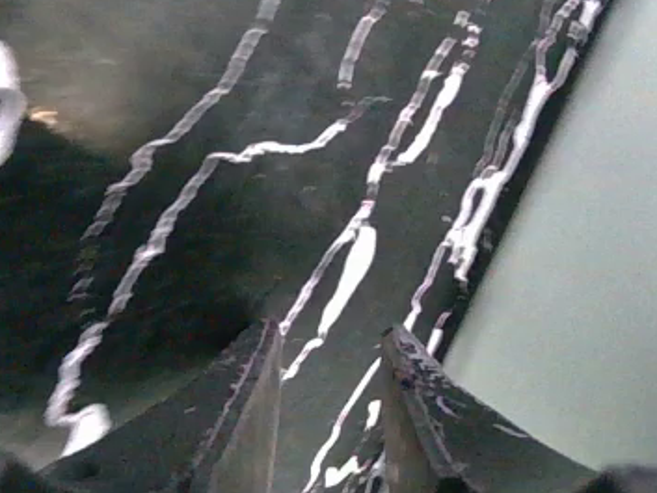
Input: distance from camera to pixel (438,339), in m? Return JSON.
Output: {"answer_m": 0.229}
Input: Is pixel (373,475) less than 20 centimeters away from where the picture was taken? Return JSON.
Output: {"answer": false}
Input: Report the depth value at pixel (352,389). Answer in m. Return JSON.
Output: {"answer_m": 0.198}
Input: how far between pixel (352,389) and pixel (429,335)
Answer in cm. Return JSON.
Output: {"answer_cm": 3.8}
